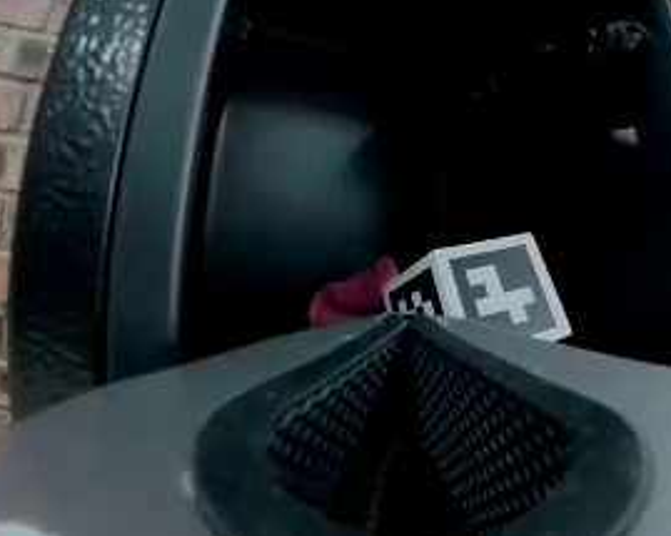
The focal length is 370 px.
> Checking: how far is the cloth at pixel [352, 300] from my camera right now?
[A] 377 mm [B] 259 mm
[A] 377 mm
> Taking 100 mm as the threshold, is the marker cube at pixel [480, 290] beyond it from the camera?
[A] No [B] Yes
[B] Yes
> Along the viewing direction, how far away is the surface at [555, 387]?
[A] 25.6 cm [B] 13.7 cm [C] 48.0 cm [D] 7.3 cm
[D] 7.3 cm
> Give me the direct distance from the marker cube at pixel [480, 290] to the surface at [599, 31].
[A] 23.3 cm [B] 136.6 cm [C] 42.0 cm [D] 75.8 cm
[A] 23.3 cm
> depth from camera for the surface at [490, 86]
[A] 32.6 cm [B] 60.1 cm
[A] 32.6 cm
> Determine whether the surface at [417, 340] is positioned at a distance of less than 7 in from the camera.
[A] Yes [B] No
[A] Yes
